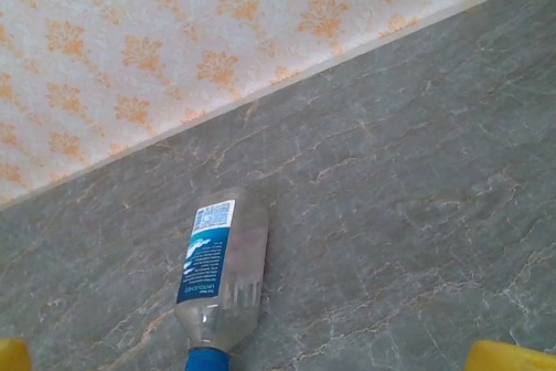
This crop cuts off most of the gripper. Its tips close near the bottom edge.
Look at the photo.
**Question:** How far forward until the jaws are level with the blue cap @ (206, 366)?
**Answer:** 14.6 cm

**Question:** What vertical correction in the tool frame aligns the tool tip with the blue cap @ (206, 366)?
**Answer:** 15.8 cm down

**Question:** What's the left-right separation from the fingertips to the blue cap @ (206, 366)?
**Answer:** 2.8 cm to the left

